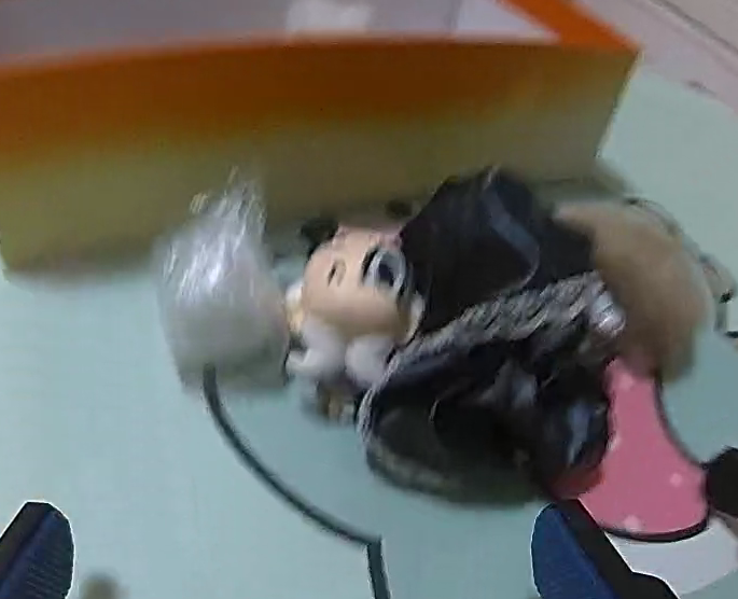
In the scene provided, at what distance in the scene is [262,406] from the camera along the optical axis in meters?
0.163

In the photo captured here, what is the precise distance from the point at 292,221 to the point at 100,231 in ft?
0.208

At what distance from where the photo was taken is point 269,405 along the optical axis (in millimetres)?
164

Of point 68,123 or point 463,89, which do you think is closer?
point 68,123

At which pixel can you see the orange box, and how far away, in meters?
(293, 114), 0.186 meters

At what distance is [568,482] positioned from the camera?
164mm

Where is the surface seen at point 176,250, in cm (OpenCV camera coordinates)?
(-4.8, -1.2, 16.1)

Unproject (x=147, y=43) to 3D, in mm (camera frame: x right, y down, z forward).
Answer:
(-95, -113, 265)

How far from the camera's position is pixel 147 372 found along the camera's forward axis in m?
0.164

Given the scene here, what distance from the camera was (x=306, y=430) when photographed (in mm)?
161

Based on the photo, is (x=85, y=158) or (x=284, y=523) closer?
(x=284, y=523)

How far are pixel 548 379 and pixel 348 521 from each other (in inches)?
2.20

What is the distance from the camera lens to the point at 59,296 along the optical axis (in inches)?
6.95

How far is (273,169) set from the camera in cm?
19.7

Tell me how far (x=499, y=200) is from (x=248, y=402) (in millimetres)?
80

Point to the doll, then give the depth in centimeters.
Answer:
[358,287], 15.3 centimeters

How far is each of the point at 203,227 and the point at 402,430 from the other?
0.226ft

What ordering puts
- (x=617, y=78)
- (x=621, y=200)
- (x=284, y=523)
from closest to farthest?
(x=284, y=523)
(x=617, y=78)
(x=621, y=200)

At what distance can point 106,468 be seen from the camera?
141mm
